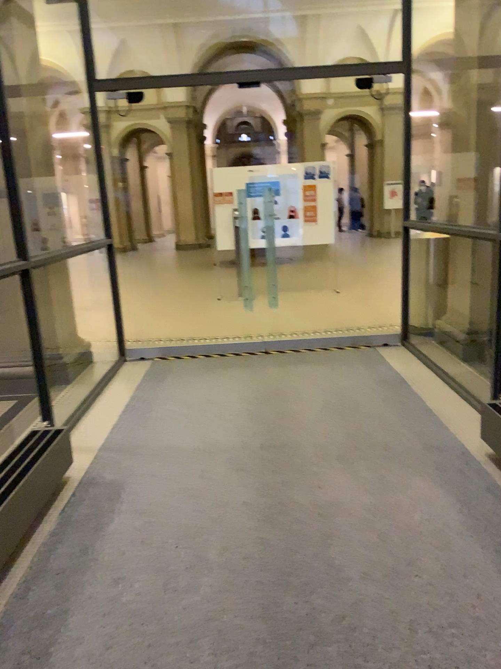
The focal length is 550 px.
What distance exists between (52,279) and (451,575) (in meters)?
3.92

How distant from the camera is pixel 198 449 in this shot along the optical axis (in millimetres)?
3256

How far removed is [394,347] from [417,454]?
1964 mm

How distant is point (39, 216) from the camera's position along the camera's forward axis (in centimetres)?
458

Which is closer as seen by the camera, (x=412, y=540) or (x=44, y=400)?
(x=412, y=540)

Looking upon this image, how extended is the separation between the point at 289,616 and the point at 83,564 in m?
0.88

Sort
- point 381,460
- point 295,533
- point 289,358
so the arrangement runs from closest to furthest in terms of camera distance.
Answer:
point 295,533 → point 381,460 → point 289,358

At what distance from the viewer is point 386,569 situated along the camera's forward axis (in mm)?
2104

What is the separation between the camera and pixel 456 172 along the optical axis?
4594 mm

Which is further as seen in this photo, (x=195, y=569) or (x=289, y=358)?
(x=289, y=358)

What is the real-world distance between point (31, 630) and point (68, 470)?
1.19m

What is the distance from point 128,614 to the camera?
6.39ft

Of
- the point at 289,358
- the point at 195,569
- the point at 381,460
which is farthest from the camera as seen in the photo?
the point at 289,358

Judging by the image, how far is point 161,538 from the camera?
238 cm

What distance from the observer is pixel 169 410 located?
3.89 meters

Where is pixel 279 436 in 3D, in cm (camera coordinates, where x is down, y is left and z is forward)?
(67, -18, 338)

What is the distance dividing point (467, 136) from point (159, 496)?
3692mm

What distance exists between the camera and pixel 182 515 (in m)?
2.56

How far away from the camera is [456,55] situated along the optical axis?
4379 mm

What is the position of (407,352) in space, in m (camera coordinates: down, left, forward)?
(0.22, -1.35, 4.75)

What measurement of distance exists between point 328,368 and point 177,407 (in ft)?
4.42

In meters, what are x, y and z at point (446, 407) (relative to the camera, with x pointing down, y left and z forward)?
(0.53, -1.30, 3.65)

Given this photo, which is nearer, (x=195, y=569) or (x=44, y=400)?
(x=195, y=569)
